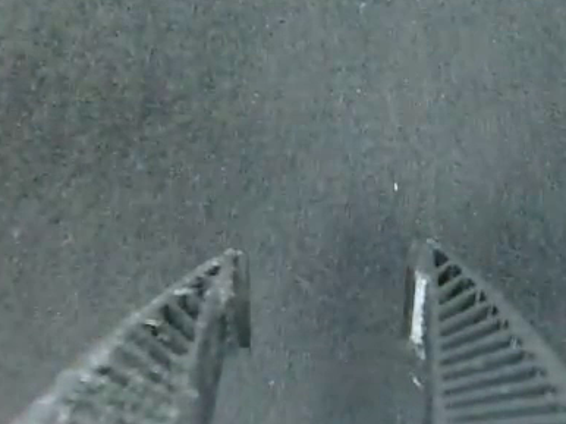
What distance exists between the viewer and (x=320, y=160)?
0.171 m

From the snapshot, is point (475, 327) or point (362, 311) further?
point (362, 311)

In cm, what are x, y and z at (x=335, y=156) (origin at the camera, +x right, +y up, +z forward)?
(1.3, 1.4, 17.1)

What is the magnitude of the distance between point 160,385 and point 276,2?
0.114 m

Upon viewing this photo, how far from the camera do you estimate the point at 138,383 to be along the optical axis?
9.6cm

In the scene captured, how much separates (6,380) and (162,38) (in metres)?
0.091

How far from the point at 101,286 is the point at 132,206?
2.1 centimetres

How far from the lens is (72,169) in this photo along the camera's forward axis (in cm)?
16.6

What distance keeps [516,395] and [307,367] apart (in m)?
0.077

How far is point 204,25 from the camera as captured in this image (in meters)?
0.173

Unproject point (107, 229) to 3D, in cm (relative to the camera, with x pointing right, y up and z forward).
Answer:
(-4.3, -0.4, 16.5)

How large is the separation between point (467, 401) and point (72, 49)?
0.425ft

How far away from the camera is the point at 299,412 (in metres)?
0.163

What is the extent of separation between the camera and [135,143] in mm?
168

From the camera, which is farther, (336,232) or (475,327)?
(336,232)

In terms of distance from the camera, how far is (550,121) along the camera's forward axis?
17.7 centimetres

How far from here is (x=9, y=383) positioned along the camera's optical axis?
0.521 feet

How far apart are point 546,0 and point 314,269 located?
0.323ft

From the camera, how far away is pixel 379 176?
17.1 cm

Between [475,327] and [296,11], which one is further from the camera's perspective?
[296,11]

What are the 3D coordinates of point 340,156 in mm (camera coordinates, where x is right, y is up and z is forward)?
(15, 14, 171)
